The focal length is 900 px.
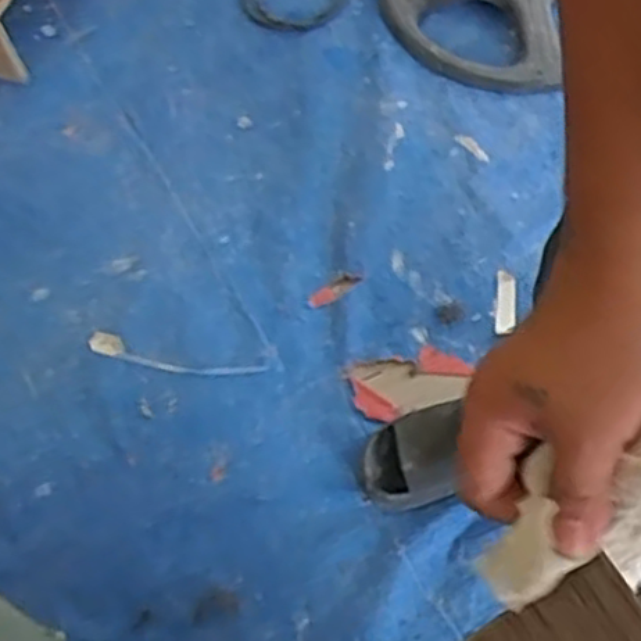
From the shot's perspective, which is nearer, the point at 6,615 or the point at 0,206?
the point at 6,615

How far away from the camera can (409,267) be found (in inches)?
53.80

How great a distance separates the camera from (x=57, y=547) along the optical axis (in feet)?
4.06

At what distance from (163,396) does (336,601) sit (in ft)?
1.23

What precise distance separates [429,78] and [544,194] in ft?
1.02

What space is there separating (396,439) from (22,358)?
1.870ft

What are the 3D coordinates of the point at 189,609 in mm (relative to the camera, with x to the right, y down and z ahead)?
(-161, 357, 1181)

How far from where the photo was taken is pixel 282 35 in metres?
1.61

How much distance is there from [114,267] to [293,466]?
43.6 centimetres

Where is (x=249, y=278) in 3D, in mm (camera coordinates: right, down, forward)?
(-108, -66, 1384)

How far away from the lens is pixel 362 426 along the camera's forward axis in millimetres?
1249

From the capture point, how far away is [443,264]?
135.8cm

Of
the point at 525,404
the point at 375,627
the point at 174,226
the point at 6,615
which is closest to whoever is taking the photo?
the point at 525,404

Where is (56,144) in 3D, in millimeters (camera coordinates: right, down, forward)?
(-446, -299, 1537)

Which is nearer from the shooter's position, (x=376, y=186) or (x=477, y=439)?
(x=477, y=439)

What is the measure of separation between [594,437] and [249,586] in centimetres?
90.0

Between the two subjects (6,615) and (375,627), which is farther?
(375,627)

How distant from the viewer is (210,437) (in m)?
1.28

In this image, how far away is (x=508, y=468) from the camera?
0.39 m

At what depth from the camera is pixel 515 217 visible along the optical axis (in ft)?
4.59

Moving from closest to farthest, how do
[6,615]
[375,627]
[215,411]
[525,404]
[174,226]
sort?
[525,404] < [6,615] < [375,627] < [215,411] < [174,226]

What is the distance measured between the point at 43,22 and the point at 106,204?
1.474ft

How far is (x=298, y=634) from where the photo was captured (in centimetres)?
115.2
